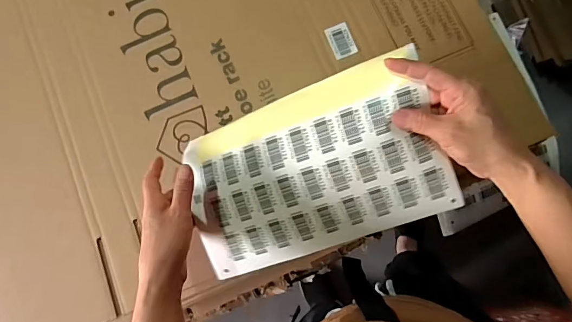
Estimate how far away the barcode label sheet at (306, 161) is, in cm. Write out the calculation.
Endpoints: (200, 236), (447, 156)
True size ≈ 30.1 cm
Size in the image = √((447 − 200)² + (236 − 156)²) = 260 px
Focal length ≈ 410 px
Distance = focal length × true size / size in the image = 410 × 30.1 / 260 = 47.5 cm
